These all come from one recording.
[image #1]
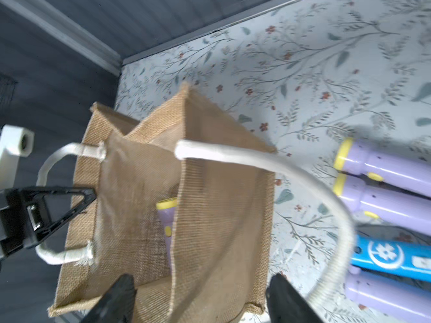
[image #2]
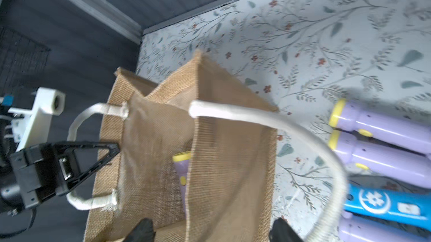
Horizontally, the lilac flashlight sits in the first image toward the right.
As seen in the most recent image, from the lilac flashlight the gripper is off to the left.
